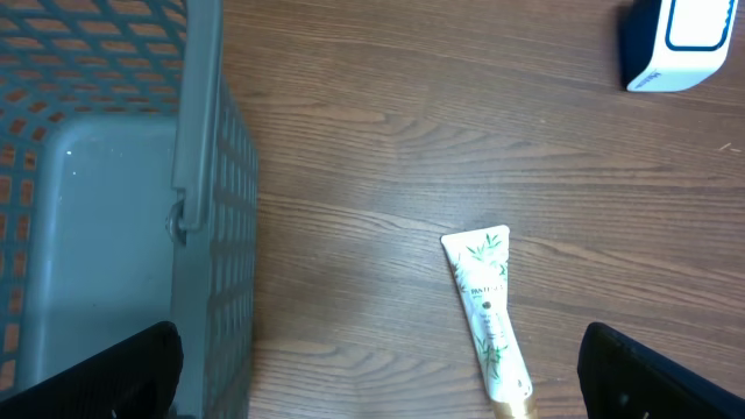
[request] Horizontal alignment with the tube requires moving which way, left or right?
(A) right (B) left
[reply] (A)
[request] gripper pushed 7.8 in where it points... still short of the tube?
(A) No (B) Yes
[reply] (B)
